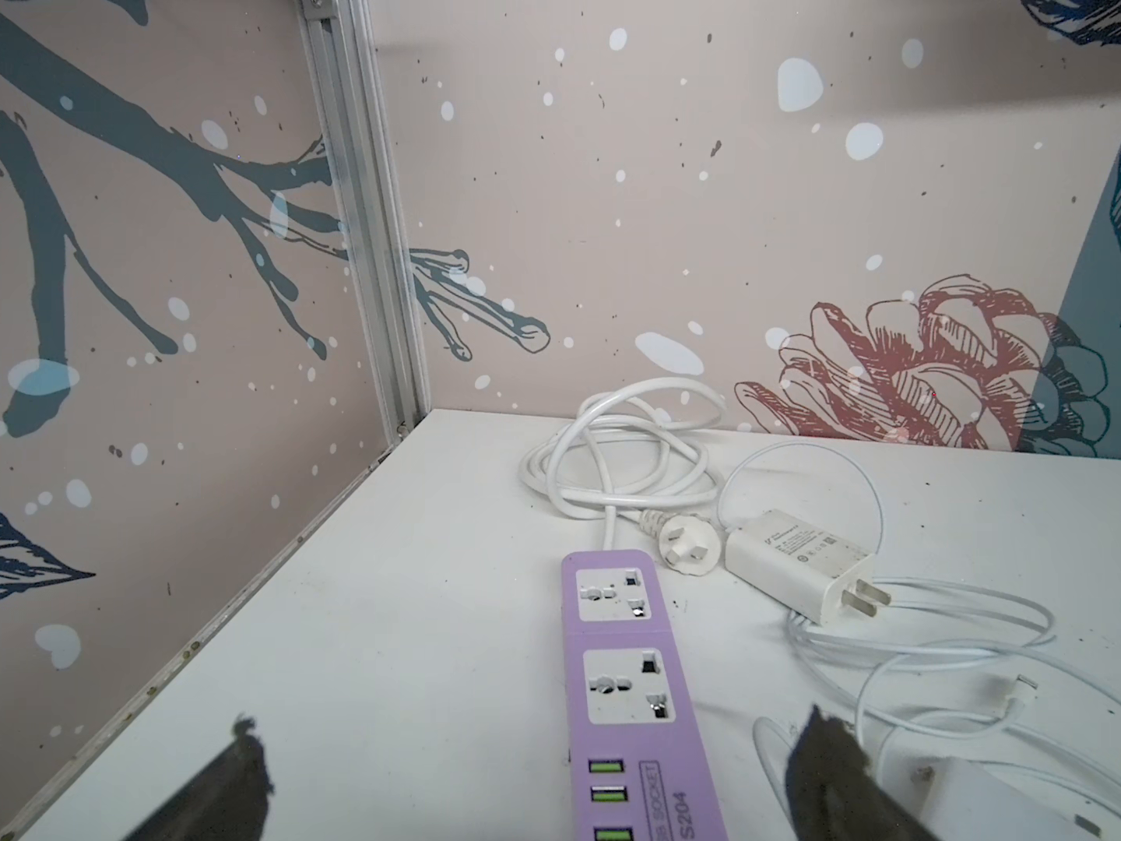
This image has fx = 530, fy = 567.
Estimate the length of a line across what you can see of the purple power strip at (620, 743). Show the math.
Real span ≈ 4.8 cm
Edges: (570, 747), (700, 737)
Apparent span = √((700 − 570)² + (747 − 737)²) = 130 px
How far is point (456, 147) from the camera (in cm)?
46.0
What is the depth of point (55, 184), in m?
0.267
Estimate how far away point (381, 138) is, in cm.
46.4
